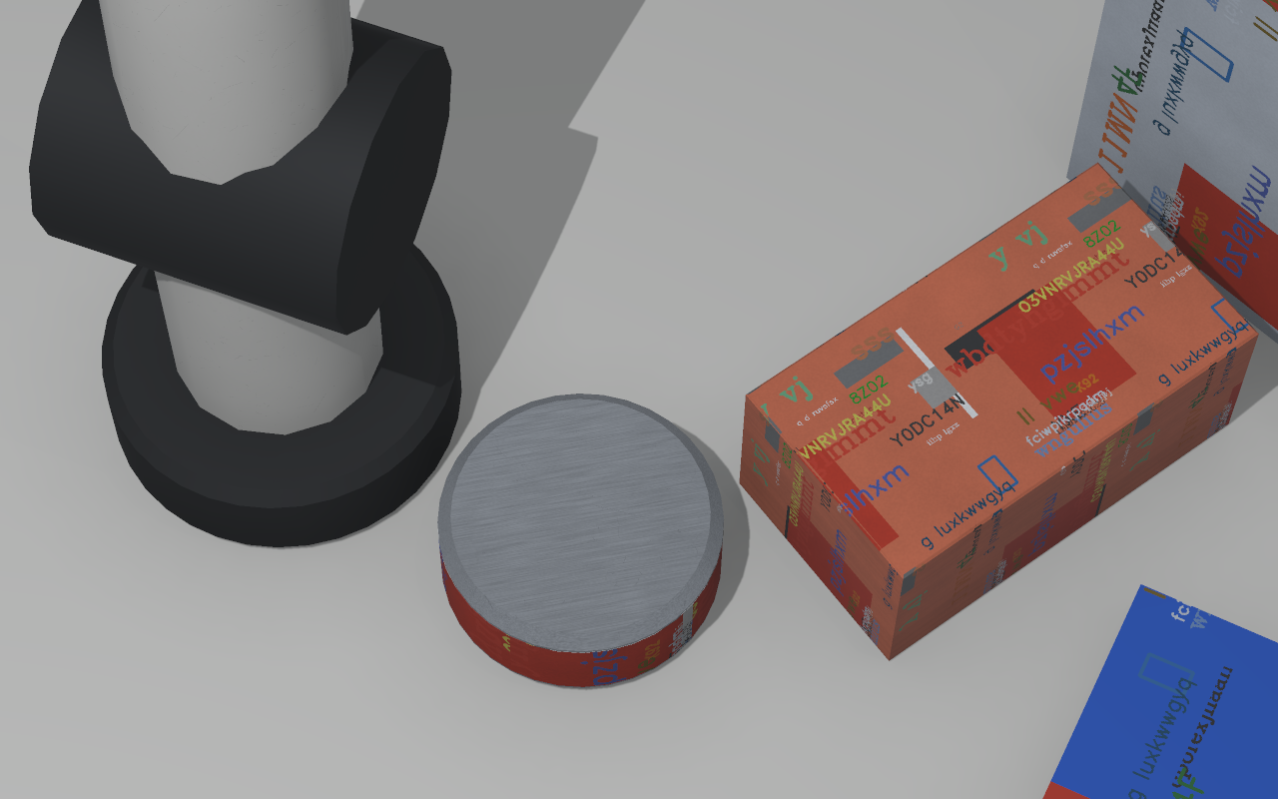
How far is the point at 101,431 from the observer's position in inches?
42.96

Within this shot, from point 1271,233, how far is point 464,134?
0.861 ft

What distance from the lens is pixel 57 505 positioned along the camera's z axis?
1.079m

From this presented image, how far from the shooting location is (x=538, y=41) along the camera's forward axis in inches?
45.67

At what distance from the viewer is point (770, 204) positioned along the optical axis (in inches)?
44.54

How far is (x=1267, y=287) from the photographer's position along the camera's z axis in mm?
1089

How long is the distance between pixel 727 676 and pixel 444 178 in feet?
0.642

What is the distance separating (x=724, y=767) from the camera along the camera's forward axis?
3.414 ft

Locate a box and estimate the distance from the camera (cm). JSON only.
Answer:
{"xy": [992, 408], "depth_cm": 103.0}

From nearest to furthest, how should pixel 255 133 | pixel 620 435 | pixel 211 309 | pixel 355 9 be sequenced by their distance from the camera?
pixel 255 133 → pixel 211 309 → pixel 620 435 → pixel 355 9

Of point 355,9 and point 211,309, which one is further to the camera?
point 355,9

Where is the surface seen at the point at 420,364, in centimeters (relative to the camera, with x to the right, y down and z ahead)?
(-6.6, -1.1, 106.3)

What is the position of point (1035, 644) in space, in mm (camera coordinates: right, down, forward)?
(120, 74, 1060)

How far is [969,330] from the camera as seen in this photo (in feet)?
3.418

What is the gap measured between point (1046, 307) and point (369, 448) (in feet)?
0.676

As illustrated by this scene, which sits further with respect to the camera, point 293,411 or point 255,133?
point 293,411

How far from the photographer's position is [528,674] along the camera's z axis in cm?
104.6

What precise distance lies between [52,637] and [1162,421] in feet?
1.113
